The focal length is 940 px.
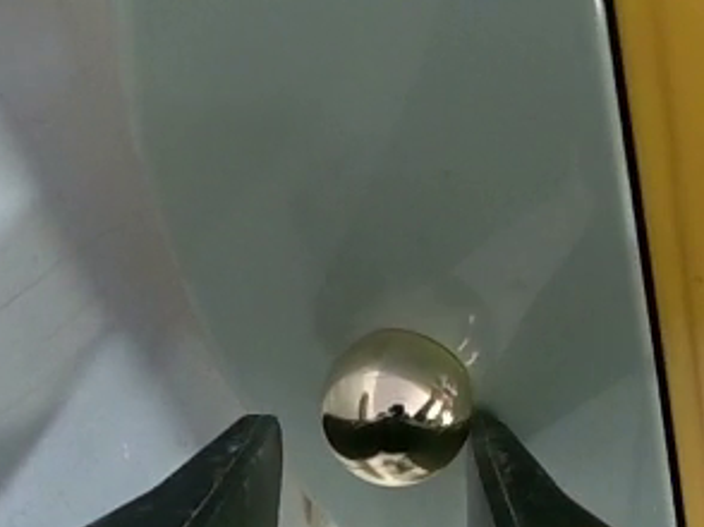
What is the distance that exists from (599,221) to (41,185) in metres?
0.089

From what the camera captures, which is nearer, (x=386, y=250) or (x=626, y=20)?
(x=626, y=20)

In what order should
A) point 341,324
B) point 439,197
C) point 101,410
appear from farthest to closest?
point 101,410 > point 341,324 > point 439,197

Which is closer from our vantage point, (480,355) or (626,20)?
(626,20)

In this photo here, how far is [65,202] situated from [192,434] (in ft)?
0.180

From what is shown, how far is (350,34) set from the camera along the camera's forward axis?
11.2cm

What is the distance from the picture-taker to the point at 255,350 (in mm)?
157

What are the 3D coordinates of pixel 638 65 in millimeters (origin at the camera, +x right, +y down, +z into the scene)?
(30, -21, 100)

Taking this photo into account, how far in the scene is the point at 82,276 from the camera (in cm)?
16.2

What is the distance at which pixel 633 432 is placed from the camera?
13.7cm

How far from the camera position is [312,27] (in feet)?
0.374

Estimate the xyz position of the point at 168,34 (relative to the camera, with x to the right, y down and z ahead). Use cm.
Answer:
(-2.3, -2.9, 12.5)

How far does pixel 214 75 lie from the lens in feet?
0.409

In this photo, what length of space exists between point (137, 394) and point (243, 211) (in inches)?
2.10

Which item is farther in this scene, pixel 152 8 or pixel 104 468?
pixel 104 468

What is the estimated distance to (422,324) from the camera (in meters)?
0.138

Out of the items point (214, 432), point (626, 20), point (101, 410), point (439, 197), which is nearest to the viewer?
point (626, 20)

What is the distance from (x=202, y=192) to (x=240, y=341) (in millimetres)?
30

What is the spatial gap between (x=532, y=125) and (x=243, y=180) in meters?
0.044

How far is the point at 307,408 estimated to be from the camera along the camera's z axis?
0.526ft

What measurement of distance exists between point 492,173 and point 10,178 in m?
0.077

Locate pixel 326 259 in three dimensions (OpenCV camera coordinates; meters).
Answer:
(-0.003, 0.000, 0.137)

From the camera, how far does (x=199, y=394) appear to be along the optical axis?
19.0 centimetres
